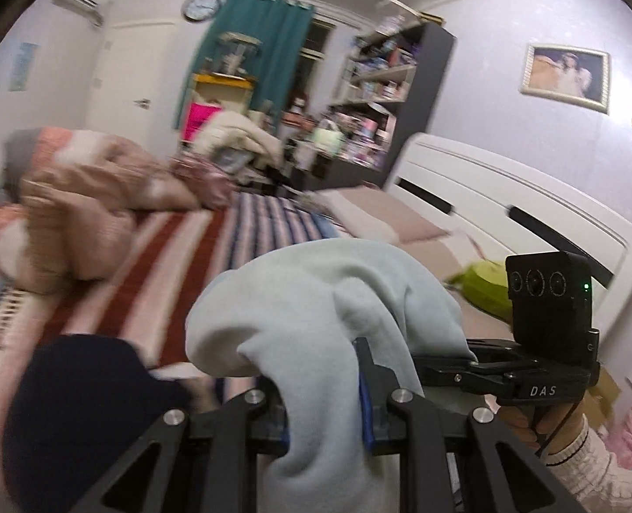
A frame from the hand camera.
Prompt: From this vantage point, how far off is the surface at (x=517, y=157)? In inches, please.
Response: about 38.2 inches

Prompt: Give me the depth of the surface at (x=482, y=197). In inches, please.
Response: about 40.6 inches

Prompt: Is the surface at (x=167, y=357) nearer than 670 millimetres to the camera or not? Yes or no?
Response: yes

